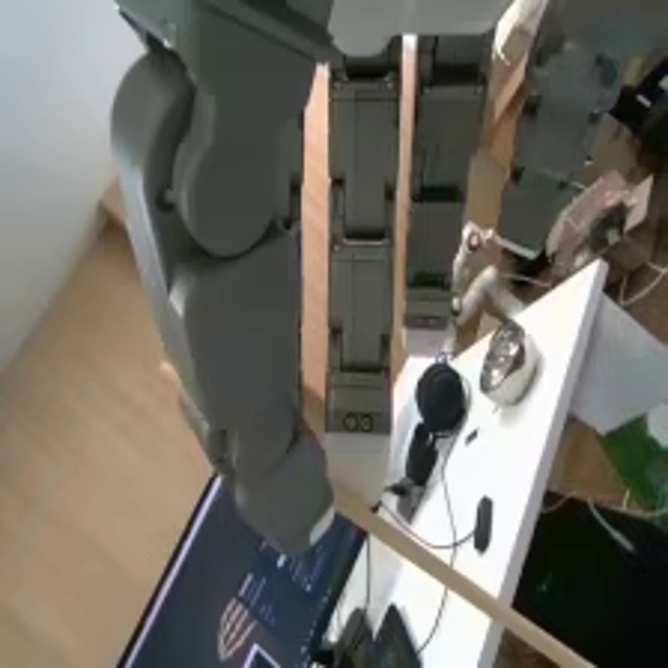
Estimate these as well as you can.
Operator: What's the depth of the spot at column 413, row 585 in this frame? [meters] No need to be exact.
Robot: Roughly 0.72 m
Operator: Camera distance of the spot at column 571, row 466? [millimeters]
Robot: Roughly 1712 mm
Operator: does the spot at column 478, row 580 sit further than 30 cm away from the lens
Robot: Yep
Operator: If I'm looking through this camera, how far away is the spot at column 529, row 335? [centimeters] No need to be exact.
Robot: Roughly 68 cm
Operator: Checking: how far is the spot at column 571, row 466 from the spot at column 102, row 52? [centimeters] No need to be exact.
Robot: Roughly 261 cm
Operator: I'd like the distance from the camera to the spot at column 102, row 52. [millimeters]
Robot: Roughly 1994 mm
